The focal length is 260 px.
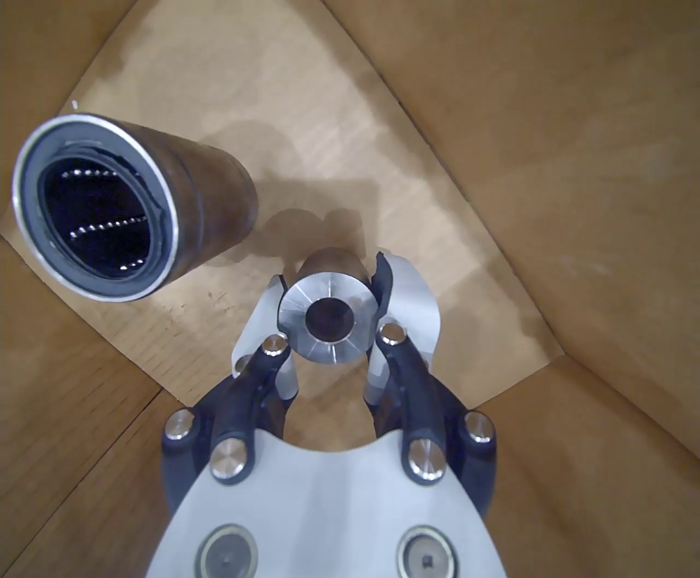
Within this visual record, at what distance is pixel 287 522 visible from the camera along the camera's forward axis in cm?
4.8

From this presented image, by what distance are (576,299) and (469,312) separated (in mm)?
53

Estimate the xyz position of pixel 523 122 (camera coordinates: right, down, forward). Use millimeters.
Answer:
(47, -40, 62)

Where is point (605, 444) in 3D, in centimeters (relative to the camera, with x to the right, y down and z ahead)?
(12.3, 7.7, 10.6)

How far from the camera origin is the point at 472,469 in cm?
6.2

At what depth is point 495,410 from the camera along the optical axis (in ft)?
0.518

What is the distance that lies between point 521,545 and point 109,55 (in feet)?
0.960

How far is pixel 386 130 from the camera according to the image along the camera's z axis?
0.118m

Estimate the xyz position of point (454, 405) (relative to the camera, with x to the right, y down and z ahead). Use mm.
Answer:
(35, 39, 77)

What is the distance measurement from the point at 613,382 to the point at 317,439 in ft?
0.565

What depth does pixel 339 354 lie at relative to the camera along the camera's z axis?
102 millimetres

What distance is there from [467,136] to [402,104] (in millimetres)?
42

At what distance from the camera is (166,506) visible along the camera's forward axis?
128 mm

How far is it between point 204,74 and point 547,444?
24.6cm

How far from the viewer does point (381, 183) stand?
0.126 meters

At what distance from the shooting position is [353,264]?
111 mm

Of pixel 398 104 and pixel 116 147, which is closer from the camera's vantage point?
pixel 116 147

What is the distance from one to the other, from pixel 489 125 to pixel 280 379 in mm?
103

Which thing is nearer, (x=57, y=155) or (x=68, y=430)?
(x=57, y=155)

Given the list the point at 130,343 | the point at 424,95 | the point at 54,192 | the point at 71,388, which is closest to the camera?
the point at 54,192

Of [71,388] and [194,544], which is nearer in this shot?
[194,544]

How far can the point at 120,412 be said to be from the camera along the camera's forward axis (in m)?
0.139

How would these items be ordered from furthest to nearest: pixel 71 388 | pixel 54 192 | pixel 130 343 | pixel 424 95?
pixel 130 343
pixel 71 388
pixel 424 95
pixel 54 192
